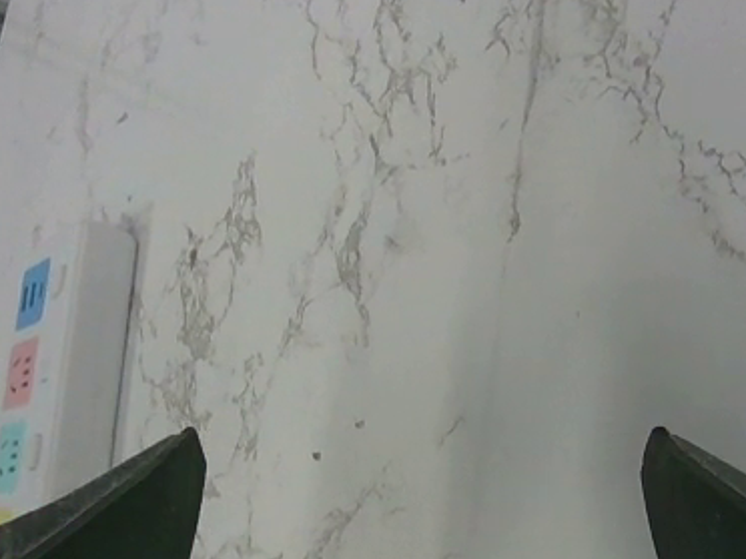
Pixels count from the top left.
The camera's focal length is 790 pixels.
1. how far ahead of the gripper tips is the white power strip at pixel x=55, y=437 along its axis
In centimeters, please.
The fingertips would draw level with the white power strip at pixel x=55, y=437 after a forward move of 11.6 centimeters.
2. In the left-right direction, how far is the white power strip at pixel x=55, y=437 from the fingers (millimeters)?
Measured sideways from the fingers, the position of the white power strip at pixel x=55, y=437 is 167 millimeters left.
